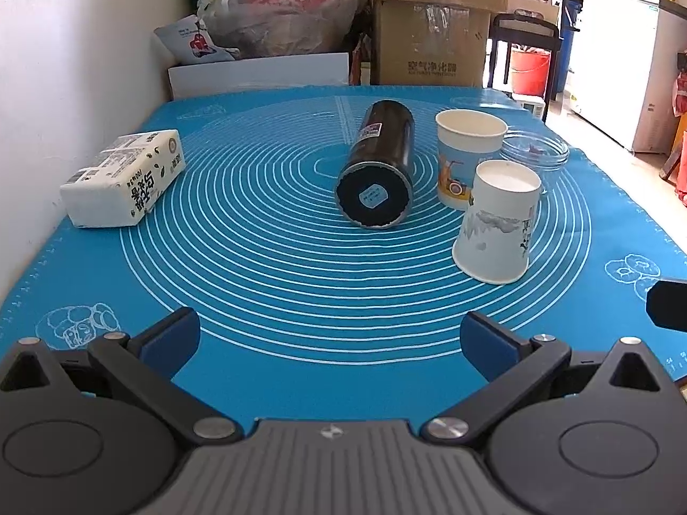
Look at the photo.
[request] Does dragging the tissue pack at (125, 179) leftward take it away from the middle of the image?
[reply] yes
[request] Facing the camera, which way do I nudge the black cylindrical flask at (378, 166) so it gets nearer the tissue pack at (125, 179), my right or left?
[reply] right
